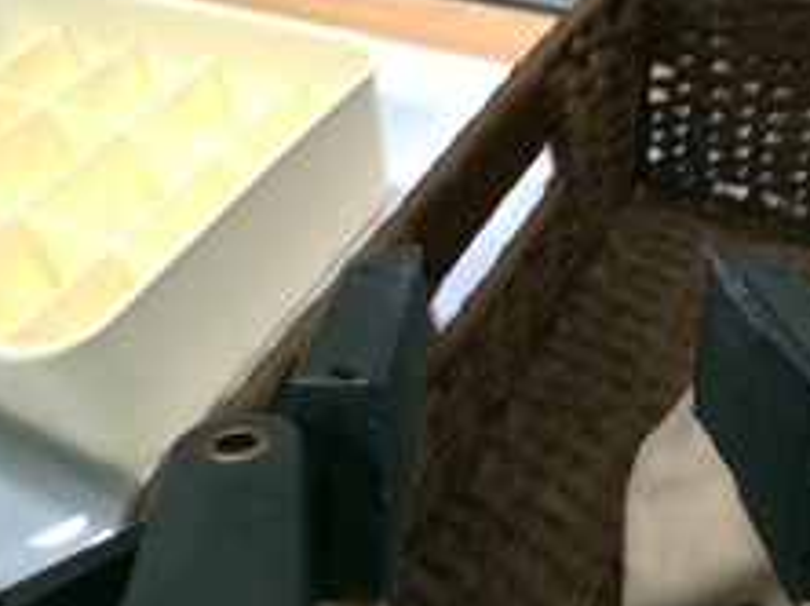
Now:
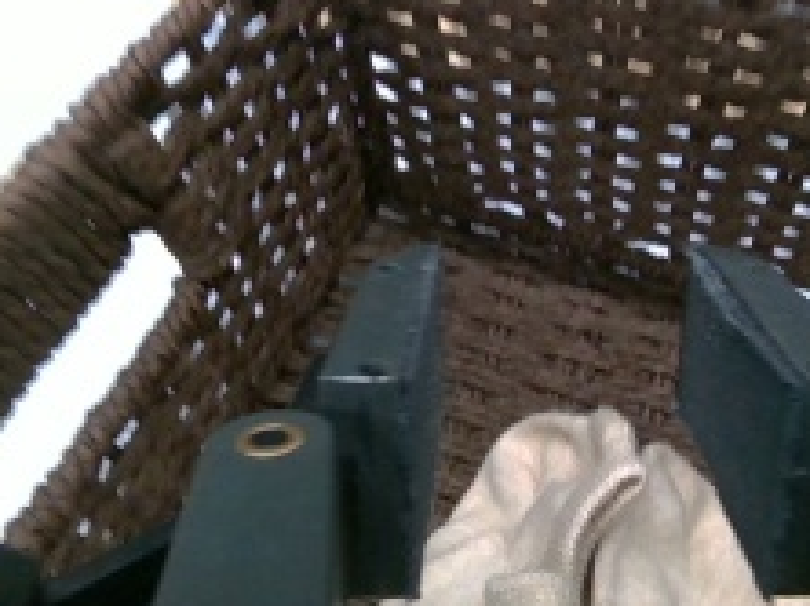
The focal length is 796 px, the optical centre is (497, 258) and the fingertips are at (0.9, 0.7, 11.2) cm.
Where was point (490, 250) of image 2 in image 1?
[722, 219]
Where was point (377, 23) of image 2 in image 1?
[666, 40]
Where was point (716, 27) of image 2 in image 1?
out of view
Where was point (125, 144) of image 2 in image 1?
[558, 73]
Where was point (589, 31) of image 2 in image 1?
out of view
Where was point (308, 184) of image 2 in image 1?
[610, 147]
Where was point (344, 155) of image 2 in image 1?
[629, 136]
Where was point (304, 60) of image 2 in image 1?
[624, 58]
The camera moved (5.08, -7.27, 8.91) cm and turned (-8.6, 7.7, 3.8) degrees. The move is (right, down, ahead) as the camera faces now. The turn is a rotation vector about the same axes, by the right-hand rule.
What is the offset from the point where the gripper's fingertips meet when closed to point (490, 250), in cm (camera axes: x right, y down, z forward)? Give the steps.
In image 1: (722, 219)
Lens distortion: small
Corrected for the turn = (722, 219) rotated by (8.6, -7.7, -3.8) degrees = (606, 89)
Disparity in y = 89 − 250 = -161 px
Pixels from centre = 89 − 258 = -169 px
Depth = (focal length × move down − pixels from centre × move ahead) ÷ disparity = (796 × (-7.27) − (-169) × 8.91) ÷ (-161) = (-5786.92 − (-1505.79)) ÷ (-161) = -4281.13 ÷ (-161) = 26.6 cm
Right of the camera = (x − centre x) × depth ÷ focal length = (490 − 497) × 26.6 ÷ 796 = -0.2 cm
Down from the camera = (y − centre y) × depth ÷ focal length = (250 − 258) × 26.6 ÷ 796 = -0.3 cm
Offset = (right, down, depth) − fingertips = (-0.2, -0.3, 26.6) − (0.9, 0.7, 11.2) = (-1.1, -1.0, 15.4) cm
Is that point where the fingertips would close? no
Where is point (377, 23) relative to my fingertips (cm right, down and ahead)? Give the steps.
In image 1: (666, 40)
Lens distortion: small
Corrected for the turn = (666, 40) rotated by (8.6, -7.7, -3.8) degrees = (543, -97)
Disparity in x = 543 − 377 = 166 px
Pixels from centre = 543 − 497 = 46 px
Depth = (focal length × move right − pixels from centre × move ahead) ÷ disparity = (796 × 5.08 − 46 × 8.91) ÷ 166 = (4043.68 − 409.86) ÷ 166 = 3633.82 ÷ 166 = 21.9 cm
Right of the camera = (x − centre x) × depth ÷ focal length = (377 − 497) × 21.9 ÷ 796 = -3.3 cm
Down from the camera = (y − centre y) × depth ÷ focal length = (23 − 258) × 21.9 ÷ 796 = -6.5 cm
Offset = (right, down, depth) − fingertips = (-3.3, -6.5, 21.9) − (0.9, 0.7, 11.2) = (-4.2, -7.2, 10.7) cm
Is that point where the fingertips would close? no
